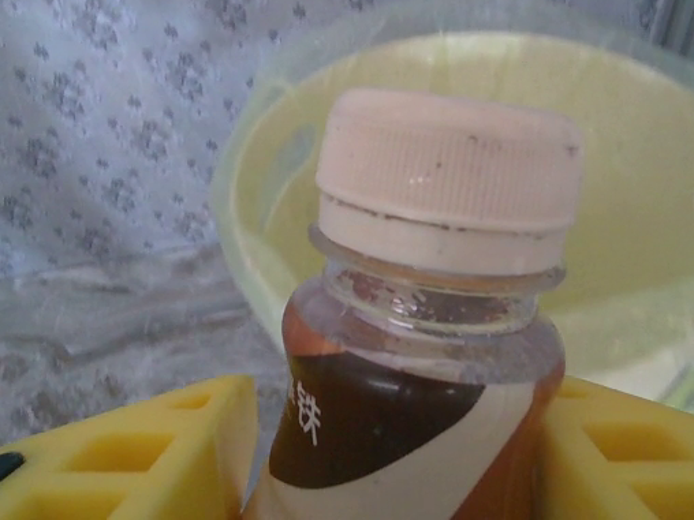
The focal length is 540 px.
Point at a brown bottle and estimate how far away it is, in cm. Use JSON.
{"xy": [425, 356], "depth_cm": 6.7}
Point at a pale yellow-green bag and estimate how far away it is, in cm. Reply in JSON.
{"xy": [676, 309], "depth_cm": 19.2}
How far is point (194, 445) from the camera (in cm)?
6.5
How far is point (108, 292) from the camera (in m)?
0.61
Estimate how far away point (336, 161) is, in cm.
7.4
